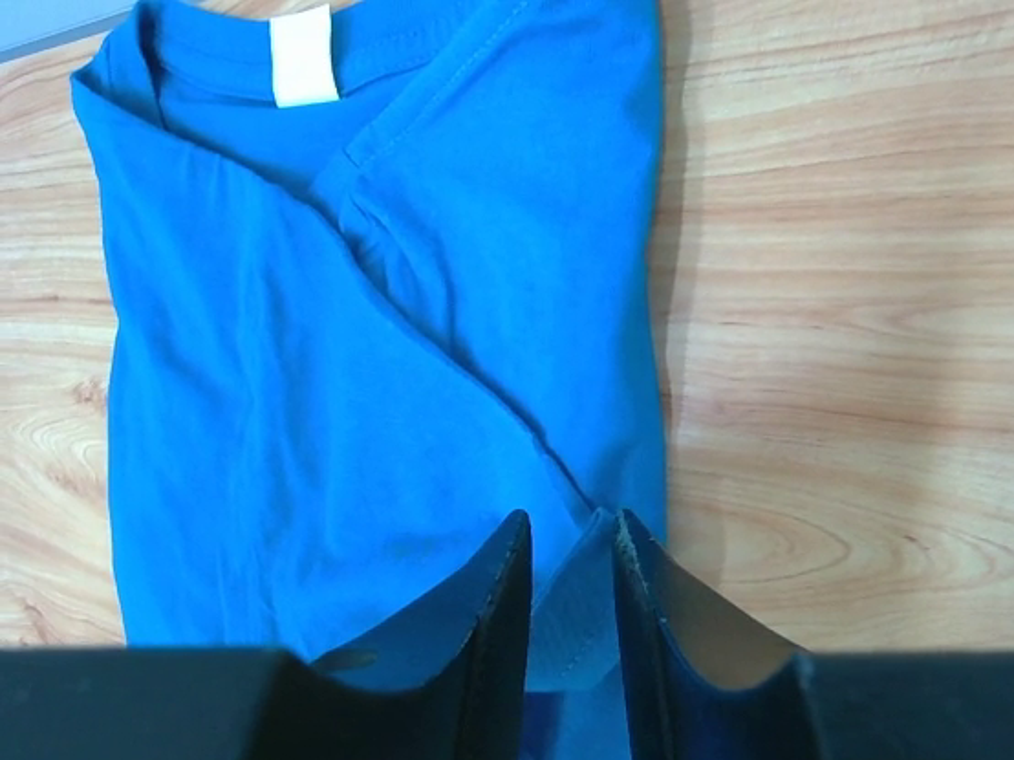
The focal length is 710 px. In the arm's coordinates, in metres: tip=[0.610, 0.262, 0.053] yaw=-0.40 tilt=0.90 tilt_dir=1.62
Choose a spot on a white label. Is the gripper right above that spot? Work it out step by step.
White label: at (302, 63)
Going straight down, the gripper lands at: (604, 521)
Gap right in the image ≈ -0.094 m
Gap up in the image ≈ 0.121 m
Image right, in the arm's axes = (cos(yaw), sin(yaw)) = (cos(-0.40), sin(-0.40)) = (0.921, -0.389)
Image up, in the arm's axes = (-sin(yaw), cos(yaw)) = (0.389, 0.921)
Move = gap right × image right + gap up × image up = -0.094 × (0.921, -0.389) + 0.121 × (0.389, 0.921) = (-0.040, 0.148) m
Target = tip + move = (0.610, 0.262) + (-0.040, 0.148) = (0.570, 0.410) m
Length of the move = √((-0.040)² + 0.148²) = 0.153 m
Lined up (within 0.02 m)? 0.153 ≥ 0.02, so no
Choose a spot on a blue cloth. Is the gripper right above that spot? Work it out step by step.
Blue cloth: at (379, 288)
Going straight down, the gripper lands at: (604, 521)
Gap right in the image ≈ -0.069 m
Gap up in the image ≈ 0.057 m
Image right, in the arm's axes = (cos(yaw), sin(yaw)) = (cos(-0.40), sin(-0.40)) = (0.921, -0.389)
Image up, in the arm's axes = (-sin(yaw), cos(yaw)) = (0.389, 0.921)
Move = gap right × image right + gap up × image up = -0.069 × (0.921, -0.389) + 0.057 × (0.389, 0.921) = (-0.041, 0.079) m
Target = tip + move = (0.610, 0.262) + (-0.041, 0.079) = (0.569, 0.341) m
Length of the move = √((-0.041)² + 0.079²) = 0.089 m
Lined up (within 0.02 m)? 0.089 ≥ 0.02, so no
